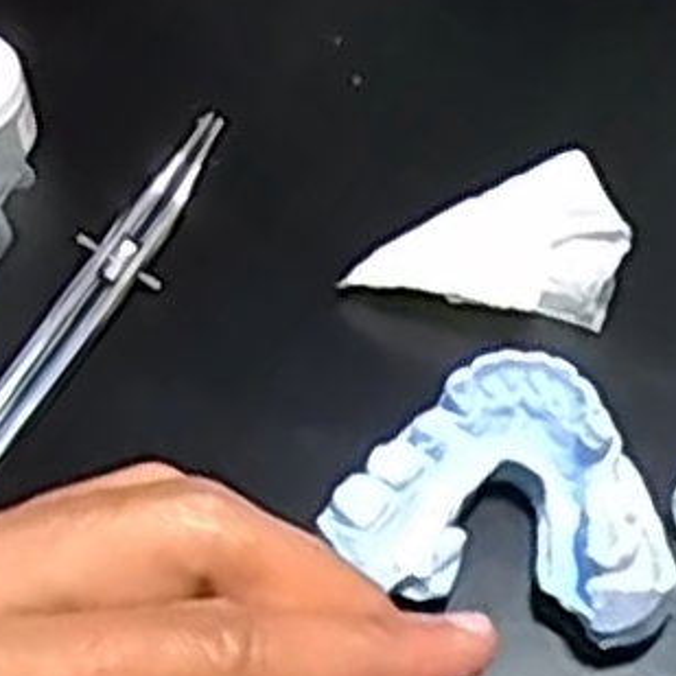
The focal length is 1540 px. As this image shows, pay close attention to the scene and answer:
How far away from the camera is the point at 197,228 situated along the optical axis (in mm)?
378

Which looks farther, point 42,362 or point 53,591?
point 42,362

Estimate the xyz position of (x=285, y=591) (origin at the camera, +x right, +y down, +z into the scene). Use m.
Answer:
(-0.008, 0.039, 0.241)

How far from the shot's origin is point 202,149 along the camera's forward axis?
38.2 centimetres

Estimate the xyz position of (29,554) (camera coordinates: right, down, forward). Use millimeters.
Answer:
(-44, 31, 230)

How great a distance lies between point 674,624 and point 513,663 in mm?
34

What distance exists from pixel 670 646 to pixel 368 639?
101 mm

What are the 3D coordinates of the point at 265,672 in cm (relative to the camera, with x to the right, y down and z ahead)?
(-1.0, 4.6, 22.2)

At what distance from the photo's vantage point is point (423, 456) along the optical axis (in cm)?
31.8

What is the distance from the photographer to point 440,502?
0.317 meters

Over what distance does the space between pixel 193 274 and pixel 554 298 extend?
0.088 m

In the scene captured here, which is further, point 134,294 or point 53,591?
point 134,294

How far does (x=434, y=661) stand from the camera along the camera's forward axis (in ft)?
0.777

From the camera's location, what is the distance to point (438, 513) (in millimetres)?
316

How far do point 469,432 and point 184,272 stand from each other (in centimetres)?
8.9

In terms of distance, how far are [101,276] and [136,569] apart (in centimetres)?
14.3

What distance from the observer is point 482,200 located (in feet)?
1.135

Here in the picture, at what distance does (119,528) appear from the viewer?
0.768 feet

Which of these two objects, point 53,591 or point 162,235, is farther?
point 162,235

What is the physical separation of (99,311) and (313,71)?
91mm

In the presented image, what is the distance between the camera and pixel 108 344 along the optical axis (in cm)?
36.0
